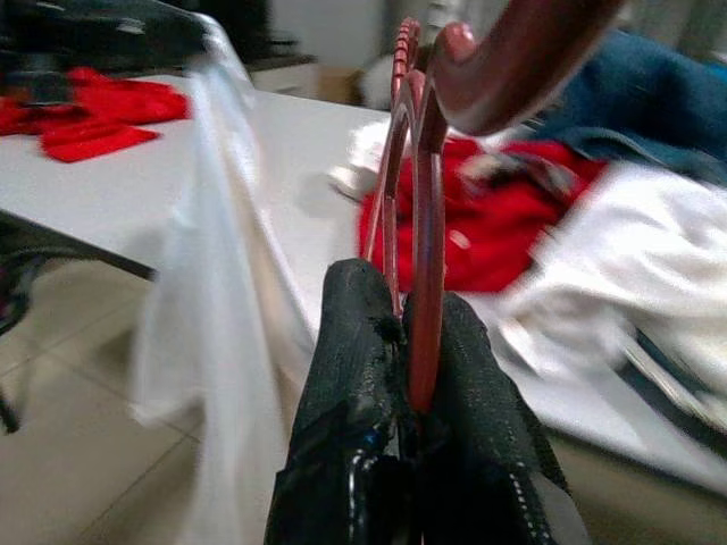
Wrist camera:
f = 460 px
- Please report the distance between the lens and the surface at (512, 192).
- 39 cm
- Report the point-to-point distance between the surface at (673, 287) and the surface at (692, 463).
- 11 cm
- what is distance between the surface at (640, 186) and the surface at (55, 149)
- 72 cm
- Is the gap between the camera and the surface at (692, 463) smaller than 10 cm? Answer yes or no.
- no
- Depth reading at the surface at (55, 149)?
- 64 cm
